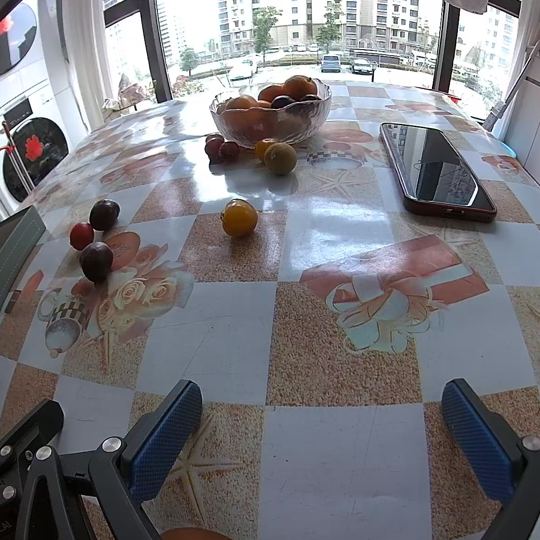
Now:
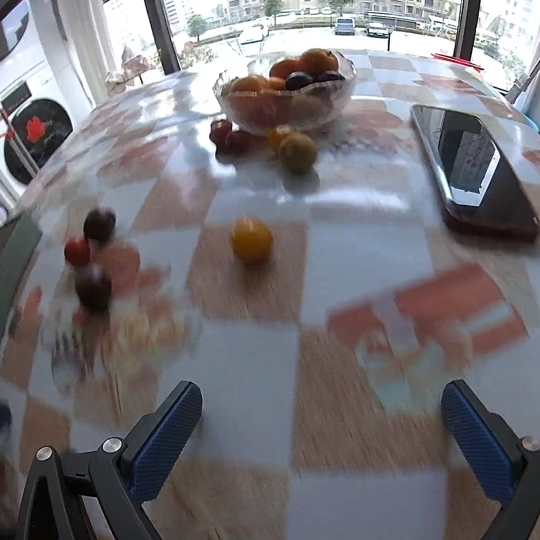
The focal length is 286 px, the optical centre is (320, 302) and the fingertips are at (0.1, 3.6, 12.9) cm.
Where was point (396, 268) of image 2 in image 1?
[363, 240]
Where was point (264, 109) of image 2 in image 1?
[253, 125]
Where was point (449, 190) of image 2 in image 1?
[409, 183]
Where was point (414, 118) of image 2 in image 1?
[383, 133]
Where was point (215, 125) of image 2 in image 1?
[209, 139]
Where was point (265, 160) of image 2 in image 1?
[252, 167]
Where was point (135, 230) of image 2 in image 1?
[135, 222]
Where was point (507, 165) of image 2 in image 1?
[465, 166]
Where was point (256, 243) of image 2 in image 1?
[243, 219]
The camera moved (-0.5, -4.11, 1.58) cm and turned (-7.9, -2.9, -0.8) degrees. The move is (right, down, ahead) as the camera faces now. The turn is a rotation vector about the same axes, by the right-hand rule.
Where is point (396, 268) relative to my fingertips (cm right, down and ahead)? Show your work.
Match in image 1: (363, 240)
Lens distortion: small
With the camera's turn undone = (363, 240) rotated by (7.9, 2.9, 0.8) degrees = (381, 197)
Disparity in y = 197 − 268 = -71 px
Pixels from centre = 197 − 302 = -105 px
Depth = (focal length × move down − pixels from centre × move ahead) / disparity = (286 × (-4.11) − (-105) × 1.58) / (-71) = (-1175.46 − (-165.9)) / (-71) = -1009.56 / (-71) = 14.2 cm
Right of the camera = (x − centre x) × depth / focal length = (396 − 320) × 14.2 / 286 = 3.8 cm
Down from the camera = (y − centre y) × depth / focal length = (268 − 302) × 14.2 / 286 = -1.7 cm
Offset = (right, down, depth) − fingertips = (3.8, -1.7, 14.2) − (0.1, 3.6, 12.9) = (3.7, -5.3, 1.3) cm
Between the fingers? no
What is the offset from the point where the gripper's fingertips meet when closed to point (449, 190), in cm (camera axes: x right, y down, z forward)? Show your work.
Match in image 1: (409, 183)
Lens distortion: large, but it has little effect on this depth
With the camera's turn undone = (409, 183) rotated by (7.9, 2.9, 0.8) degrees = (434, 132)
Disparity in y = 132 − 190 = -58 px
Pixels from centre = 132 − 302 = -170 px
Depth = (focal length × move down − pixels from centre × move ahead) / disparity = (286 × (-4.11) − (-170) × 1.58) / (-58) = (-1175.46 − (-268.6)) / (-58) = -906.86 / (-58) = 15.6 cm
Right of the camera ≈ 8.1 cm
Down from the camera ≈ -7.1 cm
Offset = (right, down, depth) − fingertips = (8.1, -7.1, 15.6) − (0.1, 3.6, 12.9) = (8.0, -10.7, 2.7) cm
Between the fingers? no
